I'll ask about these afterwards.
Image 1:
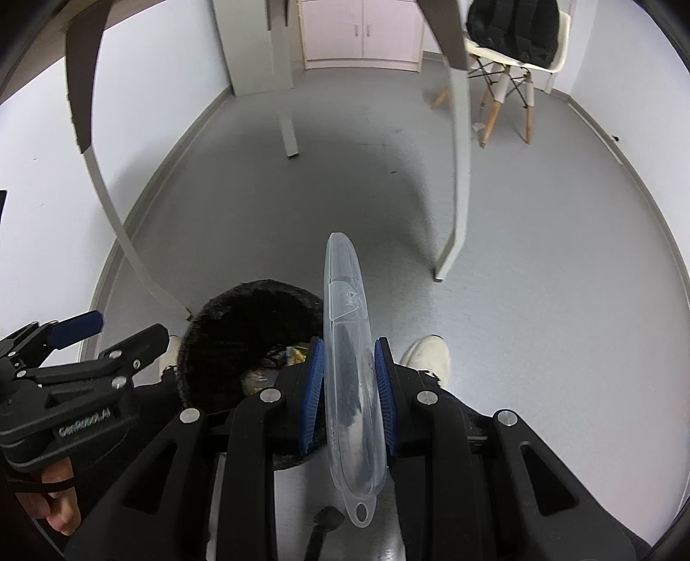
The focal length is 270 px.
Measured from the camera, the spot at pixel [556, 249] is 27.0 inches away.
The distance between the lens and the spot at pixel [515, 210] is 29.8 inches.
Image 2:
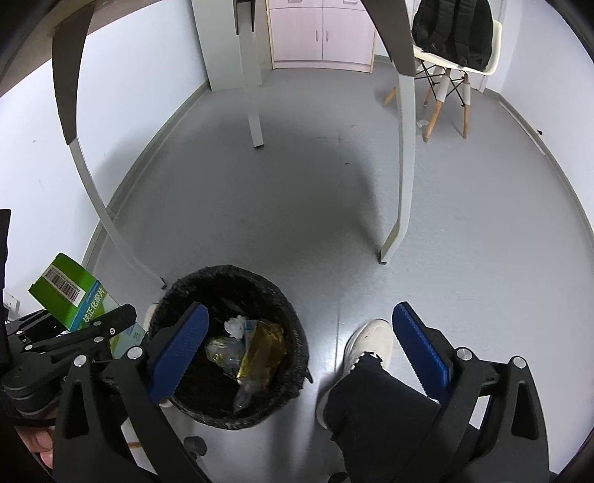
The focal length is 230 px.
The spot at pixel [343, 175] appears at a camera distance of 30.9 inches.
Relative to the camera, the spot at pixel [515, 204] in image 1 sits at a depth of 30.3 inches.
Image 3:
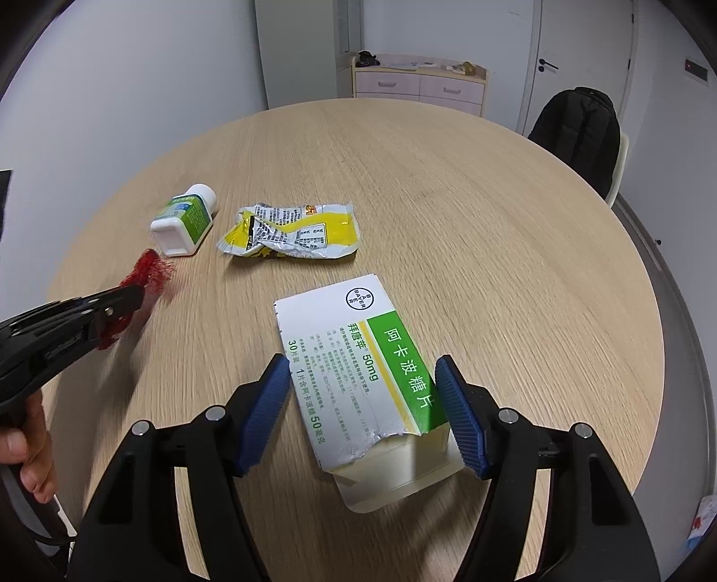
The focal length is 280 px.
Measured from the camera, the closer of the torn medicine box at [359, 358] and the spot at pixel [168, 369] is the torn medicine box at [359, 358].
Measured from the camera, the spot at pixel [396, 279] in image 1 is 25.4 inches away.
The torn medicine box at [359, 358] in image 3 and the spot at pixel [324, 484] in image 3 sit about 2.5 inches from each other.
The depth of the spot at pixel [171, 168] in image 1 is 35.7 inches.
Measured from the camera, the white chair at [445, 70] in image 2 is 25.3 inches away.
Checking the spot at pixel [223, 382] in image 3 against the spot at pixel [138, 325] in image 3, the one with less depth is the spot at pixel [223, 382] in image 3.
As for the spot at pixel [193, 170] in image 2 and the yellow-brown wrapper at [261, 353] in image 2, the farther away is the spot at pixel [193, 170] in image 2.
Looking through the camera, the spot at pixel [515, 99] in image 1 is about 50.0 inches away.
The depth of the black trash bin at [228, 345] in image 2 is 17.5 inches.
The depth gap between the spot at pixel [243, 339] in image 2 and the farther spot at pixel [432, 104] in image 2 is 25.4 inches.
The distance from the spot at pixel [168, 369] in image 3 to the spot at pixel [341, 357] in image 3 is 4.8 inches.
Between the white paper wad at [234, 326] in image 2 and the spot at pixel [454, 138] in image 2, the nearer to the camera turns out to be the white paper wad at [234, 326] in image 2.
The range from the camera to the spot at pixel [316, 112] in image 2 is 40.2 inches.
